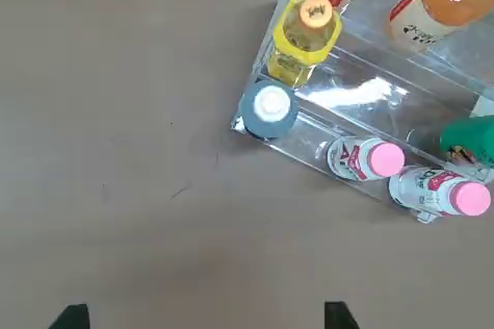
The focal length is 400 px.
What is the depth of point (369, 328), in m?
0.667
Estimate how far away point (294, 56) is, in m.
0.402
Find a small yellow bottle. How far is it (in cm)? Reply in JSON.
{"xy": [309, 27], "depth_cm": 35.2}
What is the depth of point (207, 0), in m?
0.656
